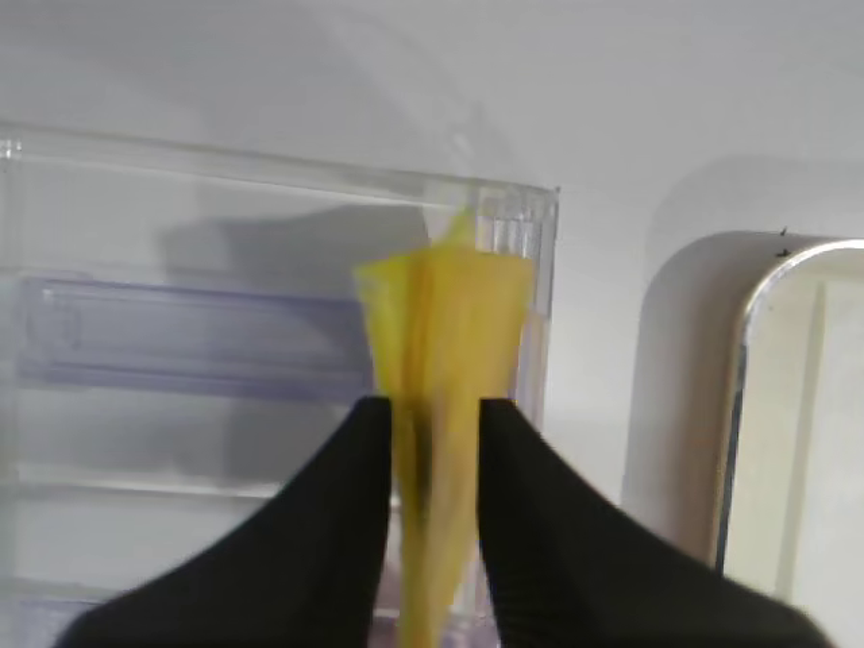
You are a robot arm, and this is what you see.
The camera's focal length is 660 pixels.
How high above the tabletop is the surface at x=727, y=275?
0.0 centimetres
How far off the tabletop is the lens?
21.0 centimetres
